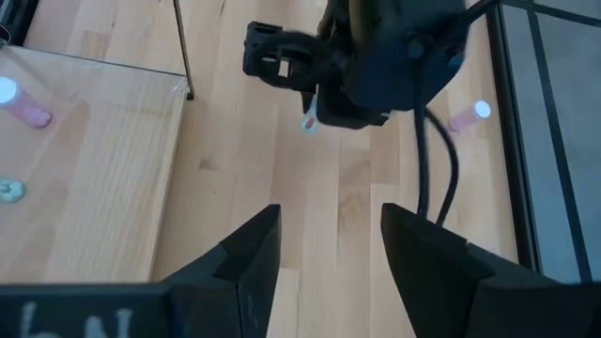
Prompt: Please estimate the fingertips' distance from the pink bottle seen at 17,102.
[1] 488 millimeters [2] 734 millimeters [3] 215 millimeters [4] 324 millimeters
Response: [4] 324 millimeters

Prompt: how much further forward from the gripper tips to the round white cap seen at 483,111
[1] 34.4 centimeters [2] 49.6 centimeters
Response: [1] 34.4 centimeters

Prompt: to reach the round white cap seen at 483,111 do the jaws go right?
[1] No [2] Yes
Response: [2] Yes

